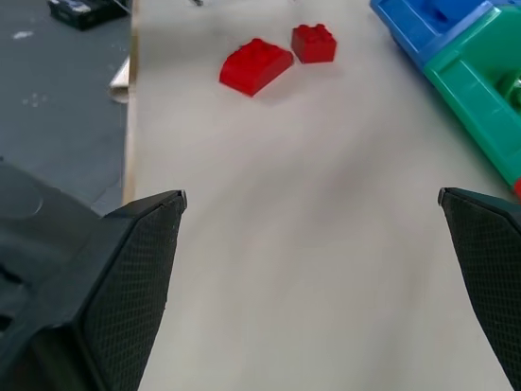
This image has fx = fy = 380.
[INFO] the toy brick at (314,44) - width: 4.0 centimeters
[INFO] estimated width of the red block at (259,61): 3.6 centimeters
